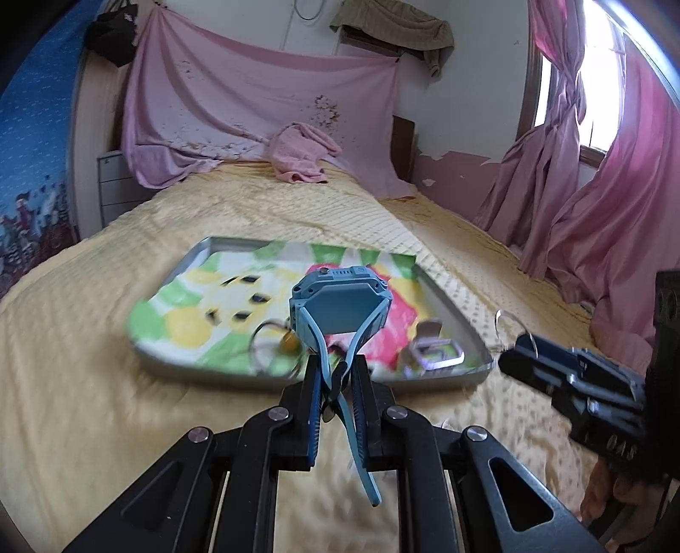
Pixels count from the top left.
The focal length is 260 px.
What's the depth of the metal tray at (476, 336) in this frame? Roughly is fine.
approximately 0.28 m
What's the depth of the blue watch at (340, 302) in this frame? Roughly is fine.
approximately 0.14 m
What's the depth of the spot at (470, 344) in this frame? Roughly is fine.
approximately 0.28 m
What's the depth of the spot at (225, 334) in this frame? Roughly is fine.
approximately 0.24 m
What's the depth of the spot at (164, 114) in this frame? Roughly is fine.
approximately 0.86 m
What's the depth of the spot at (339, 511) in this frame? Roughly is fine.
approximately 0.13 m
